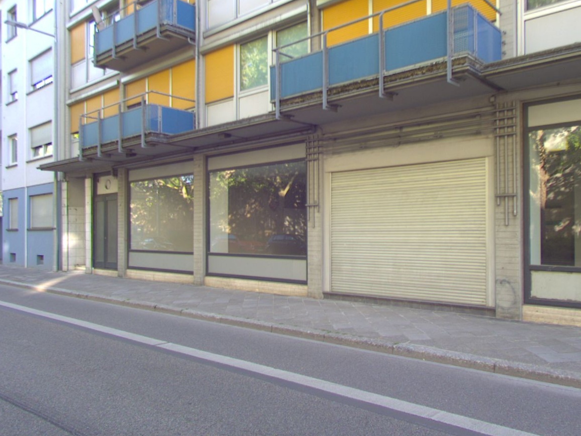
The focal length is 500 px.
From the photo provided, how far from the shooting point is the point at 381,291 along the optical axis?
953 centimetres

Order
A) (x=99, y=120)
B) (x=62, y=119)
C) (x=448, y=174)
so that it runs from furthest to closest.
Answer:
(x=62, y=119), (x=99, y=120), (x=448, y=174)

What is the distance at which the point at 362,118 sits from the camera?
976 cm

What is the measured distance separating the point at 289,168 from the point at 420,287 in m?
4.82

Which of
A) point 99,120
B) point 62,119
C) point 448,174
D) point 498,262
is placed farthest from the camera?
point 62,119

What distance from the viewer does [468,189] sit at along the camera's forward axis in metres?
8.40

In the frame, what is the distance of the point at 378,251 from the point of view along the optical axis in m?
9.58

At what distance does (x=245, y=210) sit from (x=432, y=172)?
37.9ft

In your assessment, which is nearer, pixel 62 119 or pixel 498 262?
pixel 498 262

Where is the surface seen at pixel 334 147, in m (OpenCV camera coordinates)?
(0.92, -1.42, 10.34)

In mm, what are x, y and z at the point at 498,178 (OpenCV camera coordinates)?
(3336, -612, 7971)

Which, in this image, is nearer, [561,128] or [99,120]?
[561,128]

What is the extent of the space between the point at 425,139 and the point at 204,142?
18.8ft

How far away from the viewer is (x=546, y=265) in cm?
753

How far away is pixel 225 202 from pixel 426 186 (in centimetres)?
632

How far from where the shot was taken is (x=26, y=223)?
21246 mm

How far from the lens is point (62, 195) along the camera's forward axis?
18.8 metres

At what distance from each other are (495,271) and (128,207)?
11.5 meters

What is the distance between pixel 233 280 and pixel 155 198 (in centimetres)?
568

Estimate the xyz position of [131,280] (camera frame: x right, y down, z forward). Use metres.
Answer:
(-4.84, 1.86, 15.30)

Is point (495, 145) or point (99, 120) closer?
point (495, 145)

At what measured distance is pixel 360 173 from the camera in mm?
9936

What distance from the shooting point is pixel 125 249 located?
15.9 meters
